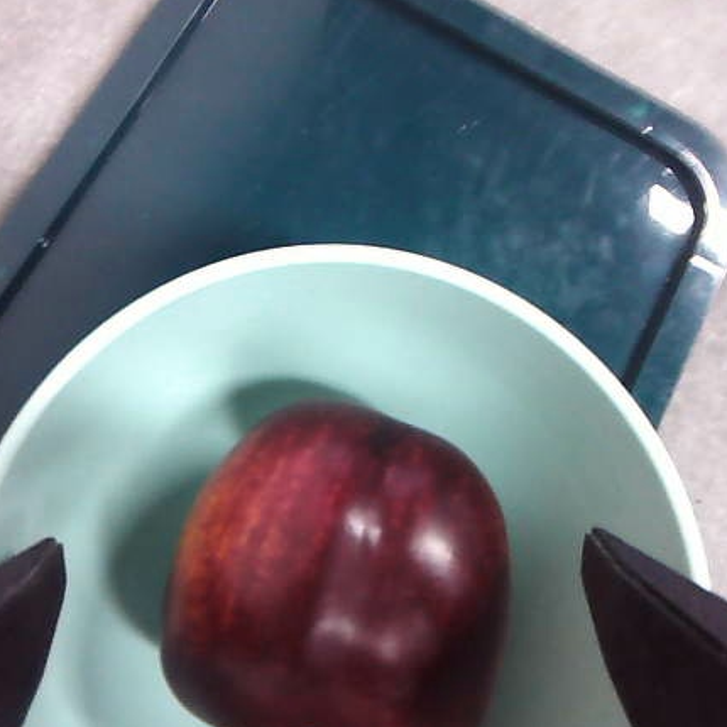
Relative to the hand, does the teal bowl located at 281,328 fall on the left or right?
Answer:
left
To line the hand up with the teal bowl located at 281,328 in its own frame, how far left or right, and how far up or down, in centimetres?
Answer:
left: 1.1 cm; up: 2.2 cm
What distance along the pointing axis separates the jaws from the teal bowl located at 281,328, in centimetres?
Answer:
around 5.0 cm
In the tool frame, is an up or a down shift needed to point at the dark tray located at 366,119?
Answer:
up
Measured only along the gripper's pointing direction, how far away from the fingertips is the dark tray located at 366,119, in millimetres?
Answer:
around 112 mm
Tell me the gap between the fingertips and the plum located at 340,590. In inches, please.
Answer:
around 0.4 in
